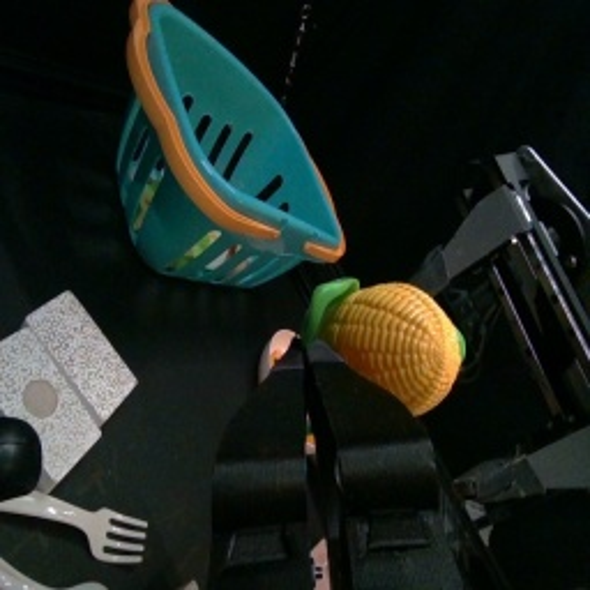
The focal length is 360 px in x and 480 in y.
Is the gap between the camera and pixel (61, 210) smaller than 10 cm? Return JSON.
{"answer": false}
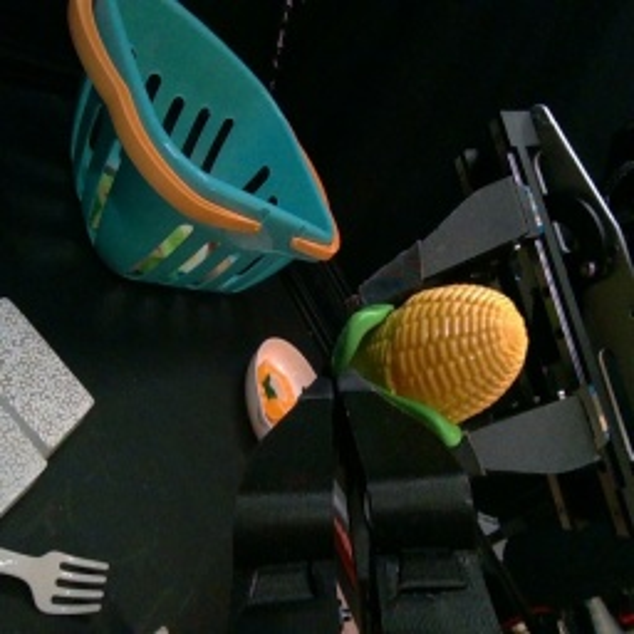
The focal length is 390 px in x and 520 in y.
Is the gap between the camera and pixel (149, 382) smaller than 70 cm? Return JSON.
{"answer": true}
